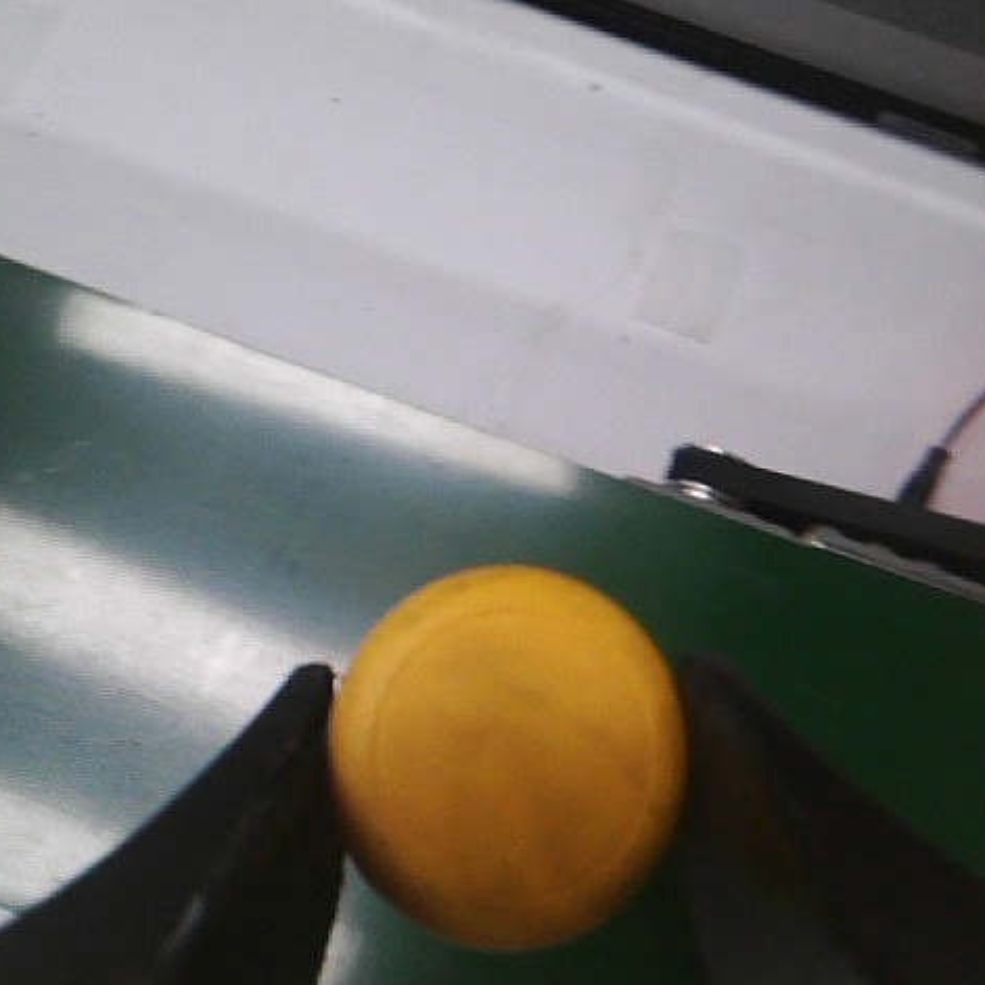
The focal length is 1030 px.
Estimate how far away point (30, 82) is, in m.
0.392
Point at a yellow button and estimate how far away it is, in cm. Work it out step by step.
Position in the image: (507, 745)
Edges: (482, 567), (536, 946)
Apparent size = sqrt((536 - 482)^2 + (946 - 567)^2) = 383 px
Real size: about 3.6 cm
Distance from the camera = focal length * real size / apparent size = 1030 * 3.6 / 383 = 9.7 cm
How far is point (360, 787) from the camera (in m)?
0.097
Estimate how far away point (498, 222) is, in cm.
37.7
